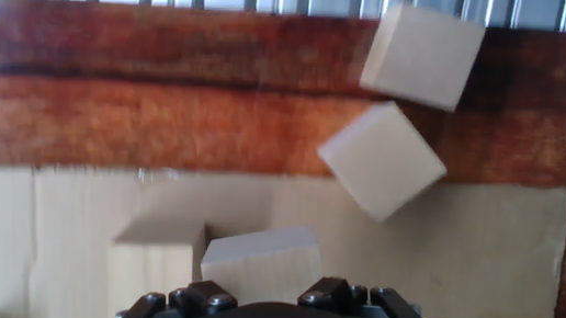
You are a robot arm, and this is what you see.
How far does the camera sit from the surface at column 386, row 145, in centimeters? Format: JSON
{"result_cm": 33.8}

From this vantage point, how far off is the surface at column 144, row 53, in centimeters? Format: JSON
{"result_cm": 38.3}

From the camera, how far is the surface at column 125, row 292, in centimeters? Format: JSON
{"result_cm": 34.7}

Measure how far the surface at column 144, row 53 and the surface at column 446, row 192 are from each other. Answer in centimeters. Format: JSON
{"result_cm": 26.5}

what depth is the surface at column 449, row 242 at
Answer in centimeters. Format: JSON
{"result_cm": 41.2}

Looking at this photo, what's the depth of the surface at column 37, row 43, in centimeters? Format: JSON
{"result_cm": 38.0}

